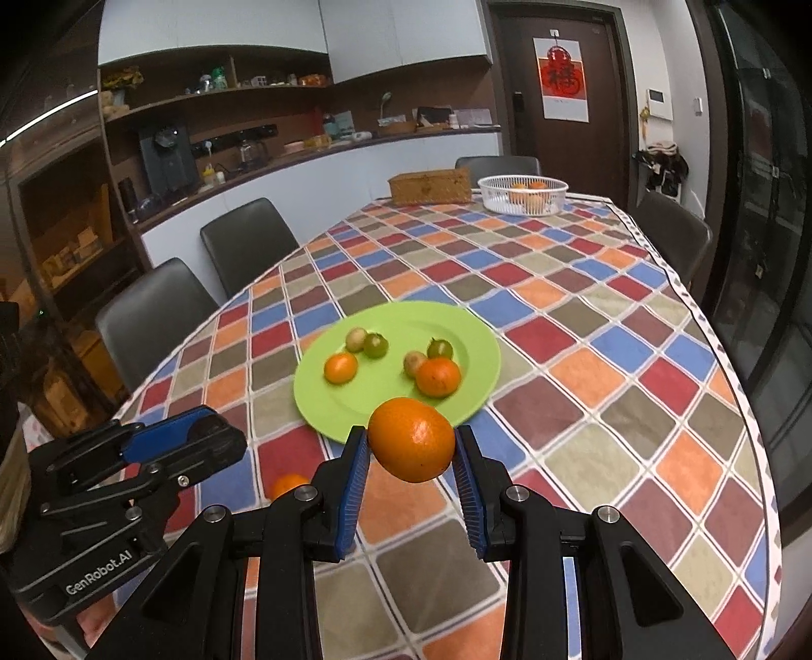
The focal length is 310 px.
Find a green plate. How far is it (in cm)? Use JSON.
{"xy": [331, 408], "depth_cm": 29.4}
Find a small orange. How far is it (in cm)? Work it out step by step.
Position in the image: (410, 438)
Opposite edges: (375, 410), (445, 469)
Size in pixels = sqrt((445 - 375)^2 + (469 - 410)^2) = 92 px
Physical size: about 3.4 cm
Depth = focal length * physical size / size in pixels = 310 * 3.4 / 92 = 11.5 cm
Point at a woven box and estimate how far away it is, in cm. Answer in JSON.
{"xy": [438, 186], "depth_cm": 87.3}
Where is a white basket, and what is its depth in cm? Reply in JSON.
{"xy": [500, 198], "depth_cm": 72.1}
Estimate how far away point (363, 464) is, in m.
0.103
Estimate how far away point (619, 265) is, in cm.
46.3
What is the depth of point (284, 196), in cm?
125.9
